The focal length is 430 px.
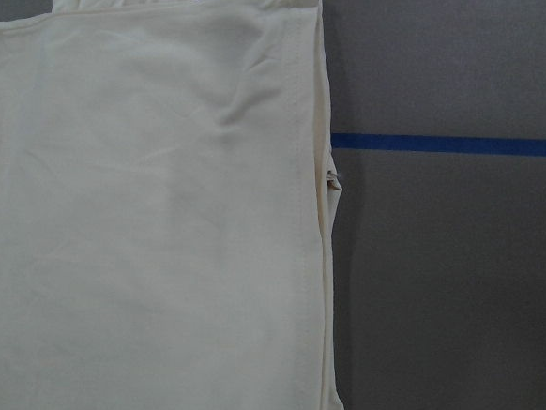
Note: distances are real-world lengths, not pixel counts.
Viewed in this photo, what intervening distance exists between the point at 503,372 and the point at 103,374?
10.33 inches

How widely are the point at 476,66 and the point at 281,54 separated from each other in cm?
12.5

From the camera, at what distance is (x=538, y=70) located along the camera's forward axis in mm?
261

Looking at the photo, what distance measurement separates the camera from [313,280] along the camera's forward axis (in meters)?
0.28

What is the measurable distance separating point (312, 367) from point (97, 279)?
0.17 m

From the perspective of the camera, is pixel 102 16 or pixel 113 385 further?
pixel 102 16

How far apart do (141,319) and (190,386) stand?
5.7 centimetres

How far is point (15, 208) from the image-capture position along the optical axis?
341mm

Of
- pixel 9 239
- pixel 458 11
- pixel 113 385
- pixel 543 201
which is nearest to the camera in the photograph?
pixel 543 201

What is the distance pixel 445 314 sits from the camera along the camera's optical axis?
26.0 centimetres

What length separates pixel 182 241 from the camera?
300 mm

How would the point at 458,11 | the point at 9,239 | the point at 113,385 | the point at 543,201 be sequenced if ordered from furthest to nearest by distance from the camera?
the point at 9,239 > the point at 113,385 > the point at 458,11 > the point at 543,201

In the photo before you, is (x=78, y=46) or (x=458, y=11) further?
(x=78, y=46)

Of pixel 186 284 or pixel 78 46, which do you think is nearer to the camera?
pixel 186 284

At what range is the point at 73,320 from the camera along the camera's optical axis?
31.7 cm

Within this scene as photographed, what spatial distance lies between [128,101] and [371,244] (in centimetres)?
20.3

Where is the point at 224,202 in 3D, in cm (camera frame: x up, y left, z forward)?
(0.2, 3.3, 29.4)

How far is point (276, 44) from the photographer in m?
0.30

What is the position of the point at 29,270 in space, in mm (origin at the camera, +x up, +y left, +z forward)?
(-50, 185, 332)

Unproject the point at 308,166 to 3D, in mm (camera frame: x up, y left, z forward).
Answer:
(25, -23, 281)

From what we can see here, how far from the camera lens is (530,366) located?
0.807 ft

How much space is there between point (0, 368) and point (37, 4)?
29.1 centimetres

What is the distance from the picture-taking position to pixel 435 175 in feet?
0.88
